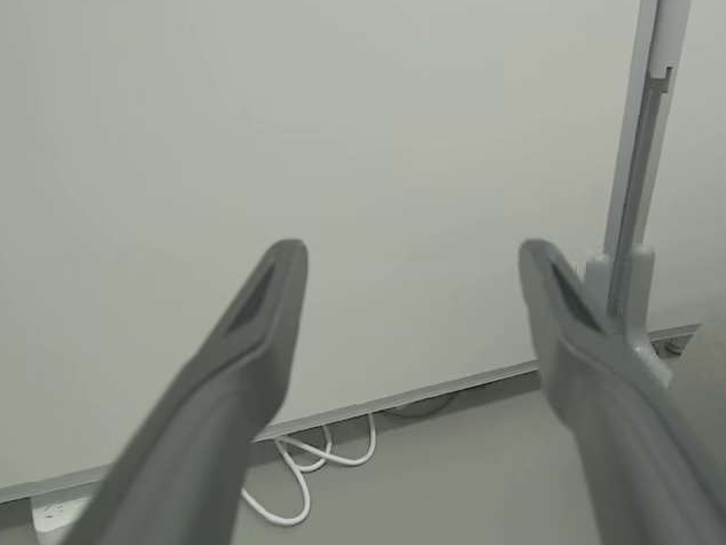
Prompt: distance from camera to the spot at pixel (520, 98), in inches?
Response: 25.1

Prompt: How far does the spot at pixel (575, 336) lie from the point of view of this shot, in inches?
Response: 3.0

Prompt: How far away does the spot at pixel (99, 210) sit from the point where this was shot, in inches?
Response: 23.2

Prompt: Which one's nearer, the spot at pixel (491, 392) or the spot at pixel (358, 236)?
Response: spot at pixel (358, 236)

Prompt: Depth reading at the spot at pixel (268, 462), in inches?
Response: 32.1

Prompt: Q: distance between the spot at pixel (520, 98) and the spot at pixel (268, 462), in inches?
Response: 23.2

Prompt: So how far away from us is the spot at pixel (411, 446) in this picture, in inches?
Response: 32.5

